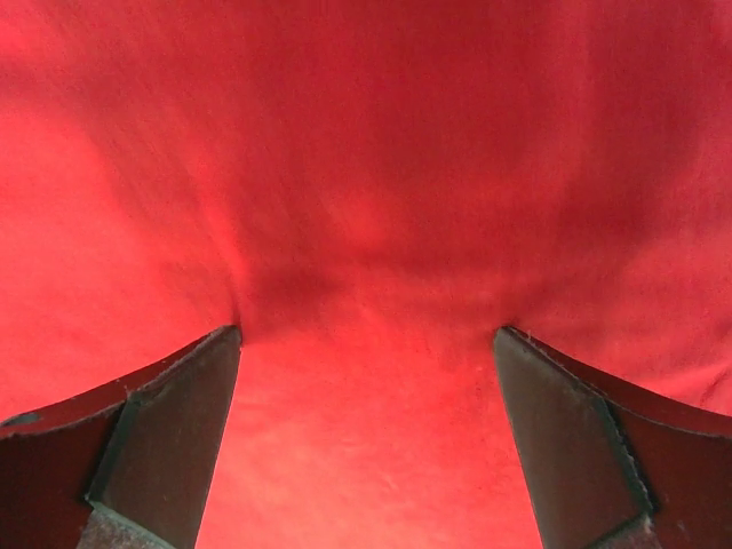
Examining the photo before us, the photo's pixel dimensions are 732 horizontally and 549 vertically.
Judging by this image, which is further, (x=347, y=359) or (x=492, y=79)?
(x=347, y=359)

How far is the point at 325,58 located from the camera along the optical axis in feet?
0.359

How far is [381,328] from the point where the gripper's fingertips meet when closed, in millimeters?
7

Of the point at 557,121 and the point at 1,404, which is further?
the point at 1,404

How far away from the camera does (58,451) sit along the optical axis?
2.52 inches

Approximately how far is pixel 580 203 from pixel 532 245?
0.057 ft

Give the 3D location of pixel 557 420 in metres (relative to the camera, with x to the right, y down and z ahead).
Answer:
(0.043, 0.032, 0.102)

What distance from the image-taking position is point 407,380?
0.543 ft

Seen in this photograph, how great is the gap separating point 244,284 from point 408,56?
0.085 metres

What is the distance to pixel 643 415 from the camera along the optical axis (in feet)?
0.250

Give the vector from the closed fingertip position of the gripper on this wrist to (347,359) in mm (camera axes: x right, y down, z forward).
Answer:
(-7, 10, 13)

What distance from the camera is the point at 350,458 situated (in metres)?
0.193

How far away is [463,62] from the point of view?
107mm

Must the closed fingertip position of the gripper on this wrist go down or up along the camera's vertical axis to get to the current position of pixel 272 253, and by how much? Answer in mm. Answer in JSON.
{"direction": "up", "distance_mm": 28}

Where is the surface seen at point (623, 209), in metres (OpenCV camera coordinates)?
(0.070, -0.019, 0.124)

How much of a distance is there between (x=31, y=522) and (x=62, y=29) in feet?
0.367

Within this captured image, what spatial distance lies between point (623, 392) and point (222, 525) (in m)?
0.220

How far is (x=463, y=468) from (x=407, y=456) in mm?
25

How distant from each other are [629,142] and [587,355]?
0.072m

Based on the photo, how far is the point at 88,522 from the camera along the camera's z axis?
0.071 meters

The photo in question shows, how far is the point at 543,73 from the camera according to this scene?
0.351ft

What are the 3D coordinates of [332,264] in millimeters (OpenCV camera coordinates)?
(-12, -5, 141)

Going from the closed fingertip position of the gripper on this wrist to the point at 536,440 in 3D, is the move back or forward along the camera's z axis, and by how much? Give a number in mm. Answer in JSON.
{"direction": "back", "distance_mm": 35}

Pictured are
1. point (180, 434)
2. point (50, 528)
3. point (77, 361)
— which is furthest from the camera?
point (77, 361)

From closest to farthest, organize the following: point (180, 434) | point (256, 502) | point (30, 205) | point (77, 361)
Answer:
point (180, 434) → point (30, 205) → point (77, 361) → point (256, 502)

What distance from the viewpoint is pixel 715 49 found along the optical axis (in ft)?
0.333

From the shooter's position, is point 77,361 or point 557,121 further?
point 77,361
